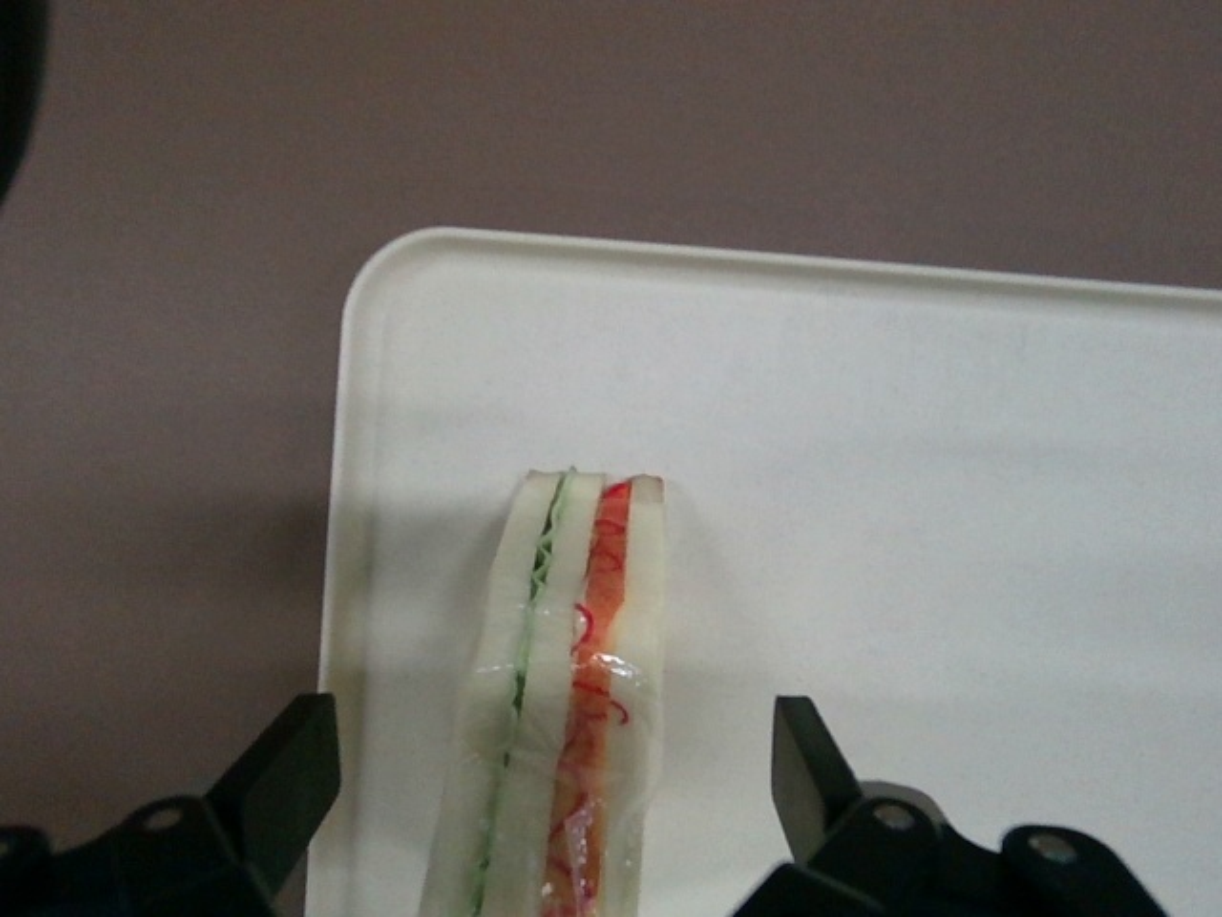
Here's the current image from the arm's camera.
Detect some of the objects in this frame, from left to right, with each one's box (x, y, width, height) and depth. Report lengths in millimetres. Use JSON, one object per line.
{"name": "white tray", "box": [307, 229, 915, 688], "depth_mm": 259}
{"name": "wrapped sandwich", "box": [420, 472, 244, 445], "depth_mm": 181}

